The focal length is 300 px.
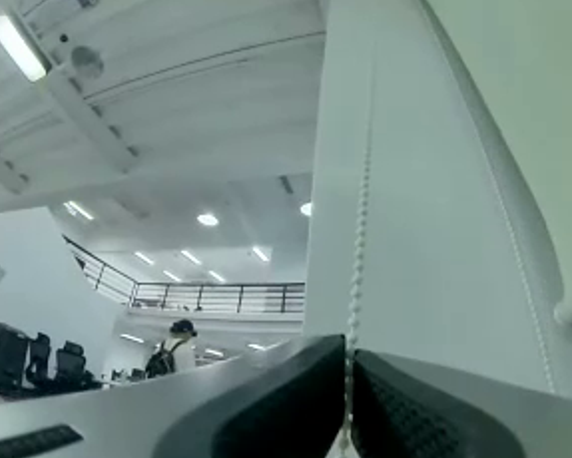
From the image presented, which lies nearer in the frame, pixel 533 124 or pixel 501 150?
pixel 533 124

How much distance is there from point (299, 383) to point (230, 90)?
1.82 metres

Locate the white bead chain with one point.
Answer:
(357, 271)

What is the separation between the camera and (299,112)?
5.701ft

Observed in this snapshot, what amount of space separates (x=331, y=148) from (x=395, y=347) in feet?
0.76

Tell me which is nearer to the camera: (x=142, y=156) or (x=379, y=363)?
(x=379, y=363)

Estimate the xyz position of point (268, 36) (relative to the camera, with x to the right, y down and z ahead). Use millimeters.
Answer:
(-119, -948, 1334)

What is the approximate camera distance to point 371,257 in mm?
265

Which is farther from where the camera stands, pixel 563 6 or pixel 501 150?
pixel 501 150

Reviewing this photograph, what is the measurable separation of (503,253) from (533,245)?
30mm

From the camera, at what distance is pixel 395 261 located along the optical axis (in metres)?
0.26

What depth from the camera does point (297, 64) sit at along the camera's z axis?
1450 mm

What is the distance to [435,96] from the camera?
339mm

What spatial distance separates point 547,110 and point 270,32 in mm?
1482

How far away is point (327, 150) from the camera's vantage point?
1.139 feet

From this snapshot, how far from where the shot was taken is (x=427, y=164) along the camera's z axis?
0.29m

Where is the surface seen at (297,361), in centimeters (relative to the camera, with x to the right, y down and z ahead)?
(0.3, 4.0, 8.9)

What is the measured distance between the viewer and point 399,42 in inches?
16.75
